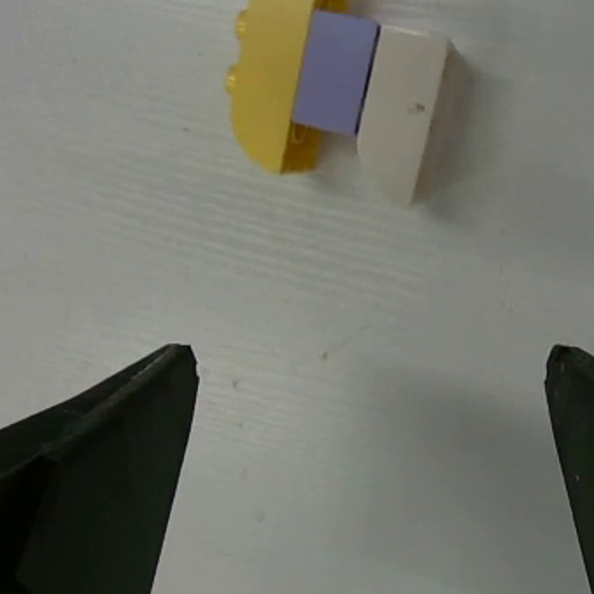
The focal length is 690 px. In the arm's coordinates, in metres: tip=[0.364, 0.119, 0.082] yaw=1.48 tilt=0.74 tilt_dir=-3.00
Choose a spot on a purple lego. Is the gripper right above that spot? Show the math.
Purple lego: at (340, 48)
Where the gripper would land: (422, 293)
Offset right in the image ~ -0.018 m
Offset up in the image ~ 0.074 m
Image right, in the arm's axes = (cos(yaw), sin(yaw)) = (cos(1.48), sin(1.48)) = (0.091, 0.996)
Image up, in the arm's axes = (-sin(yaw), cos(yaw)) = (-0.996, 0.091)
Move = offset right * image right + offset up * image up = -0.018 * (0.091, 0.996) + 0.074 * (-0.996, 0.091) = (-0.075, -0.011) m
Goal = tip + move = (0.364, 0.119) + (-0.075, -0.011) = (0.289, 0.108) m
Distance to move = sqrt((-0.075)**2 + (-0.011)**2) = 0.076 m
Lined up (within 0.02 m)? 0.076 >= 0.02, so no
